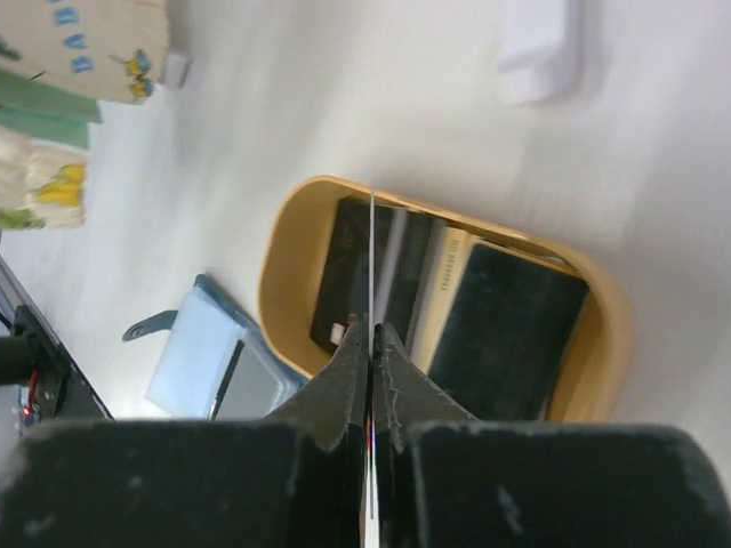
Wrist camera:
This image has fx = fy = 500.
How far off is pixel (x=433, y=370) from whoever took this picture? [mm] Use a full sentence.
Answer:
In camera coordinates, pixel (x=433, y=370) has a depth of 230 millimeters.
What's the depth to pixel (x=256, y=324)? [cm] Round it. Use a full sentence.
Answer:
Measured from the camera, pixel (x=256, y=324) is 35 centimeters away.
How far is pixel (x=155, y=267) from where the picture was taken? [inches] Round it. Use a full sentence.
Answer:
The camera is separated from pixel (x=155, y=267) by 18 inches.
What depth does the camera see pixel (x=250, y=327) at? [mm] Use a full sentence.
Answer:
Relative to the camera, pixel (x=250, y=327) sits at a depth of 349 millimeters.
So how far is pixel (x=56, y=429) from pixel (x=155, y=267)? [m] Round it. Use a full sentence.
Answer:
The 3D distance between pixel (x=56, y=429) and pixel (x=155, y=267) comes to 0.45 meters.
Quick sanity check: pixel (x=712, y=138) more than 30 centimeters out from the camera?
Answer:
No
